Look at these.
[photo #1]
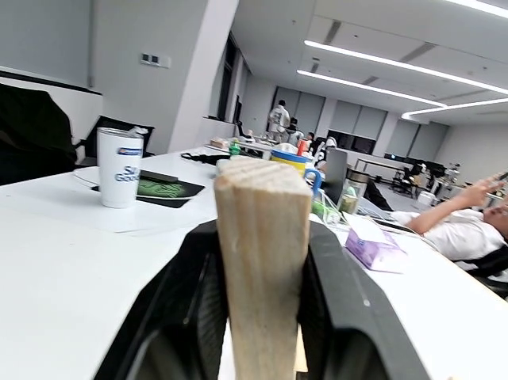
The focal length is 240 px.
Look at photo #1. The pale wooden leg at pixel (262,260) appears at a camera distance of seven centimetres.
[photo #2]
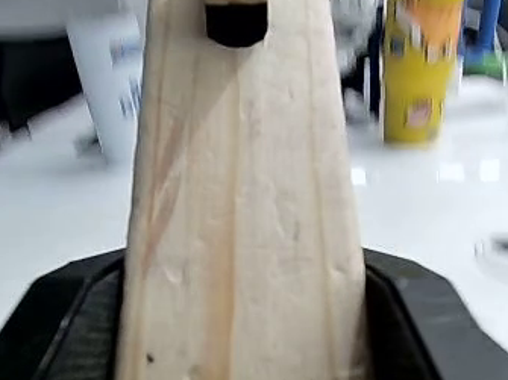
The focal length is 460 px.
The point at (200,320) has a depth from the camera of seven centimetres.
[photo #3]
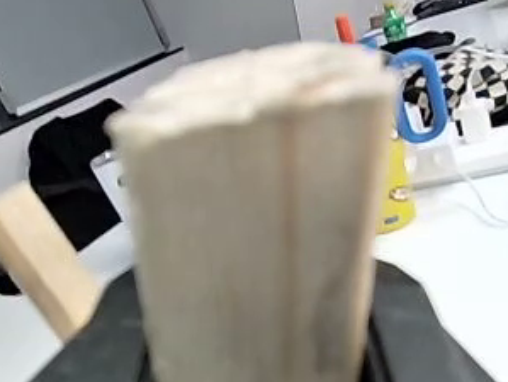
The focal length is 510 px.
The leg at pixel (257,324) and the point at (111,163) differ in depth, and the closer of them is the leg at pixel (257,324).
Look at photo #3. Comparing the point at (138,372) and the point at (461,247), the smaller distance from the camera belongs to the point at (138,372).
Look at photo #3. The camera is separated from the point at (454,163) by sixty-four centimetres.
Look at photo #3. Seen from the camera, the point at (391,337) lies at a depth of six centimetres.
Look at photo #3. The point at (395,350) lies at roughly six centimetres from the camera.
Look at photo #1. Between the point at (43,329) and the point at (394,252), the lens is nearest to the point at (43,329).
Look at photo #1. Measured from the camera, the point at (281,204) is six centimetres away.
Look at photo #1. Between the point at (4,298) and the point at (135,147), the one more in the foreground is the point at (4,298).
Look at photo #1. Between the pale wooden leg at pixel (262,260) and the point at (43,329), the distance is thirty centimetres.
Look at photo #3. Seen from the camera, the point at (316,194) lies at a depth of six centimetres.
